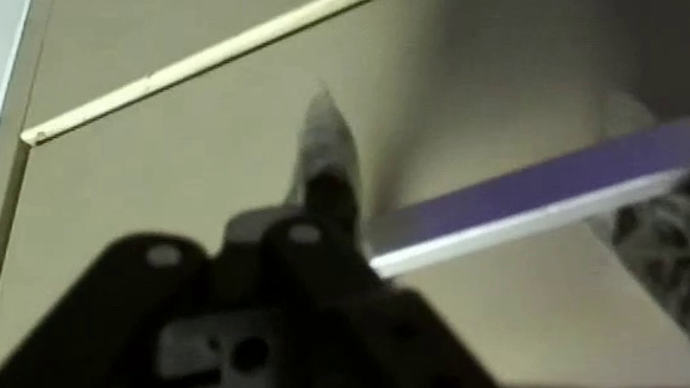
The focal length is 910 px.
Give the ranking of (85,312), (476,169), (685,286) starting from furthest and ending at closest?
(476,169) → (685,286) → (85,312)

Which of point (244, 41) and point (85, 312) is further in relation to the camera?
point (244, 41)

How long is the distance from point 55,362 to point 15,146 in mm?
229

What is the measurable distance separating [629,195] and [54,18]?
0.249m

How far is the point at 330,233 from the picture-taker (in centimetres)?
12.7

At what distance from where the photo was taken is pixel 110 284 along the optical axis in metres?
0.111

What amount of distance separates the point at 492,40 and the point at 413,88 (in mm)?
23

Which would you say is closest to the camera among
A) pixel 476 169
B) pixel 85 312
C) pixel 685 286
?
pixel 85 312

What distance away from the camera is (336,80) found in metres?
0.244

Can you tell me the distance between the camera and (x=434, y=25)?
234 millimetres

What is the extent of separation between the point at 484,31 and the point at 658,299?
9.0cm

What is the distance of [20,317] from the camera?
27.1 cm

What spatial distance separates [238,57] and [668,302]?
155mm

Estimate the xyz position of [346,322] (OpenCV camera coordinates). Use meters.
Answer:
(0.000, 0.013, 0.098)

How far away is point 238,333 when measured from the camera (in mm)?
117

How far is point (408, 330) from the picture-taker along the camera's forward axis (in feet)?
0.324

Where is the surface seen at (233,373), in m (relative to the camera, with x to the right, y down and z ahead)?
(-0.015, 0.023, 0.120)

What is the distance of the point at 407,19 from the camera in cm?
24.0

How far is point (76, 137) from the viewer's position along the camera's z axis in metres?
0.296

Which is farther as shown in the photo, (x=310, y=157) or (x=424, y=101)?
(x=424, y=101)

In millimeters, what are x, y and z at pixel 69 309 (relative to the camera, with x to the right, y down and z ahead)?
(-32, 13, 106)

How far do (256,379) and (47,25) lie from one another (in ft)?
0.828

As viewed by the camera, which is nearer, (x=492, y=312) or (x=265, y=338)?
(x=265, y=338)
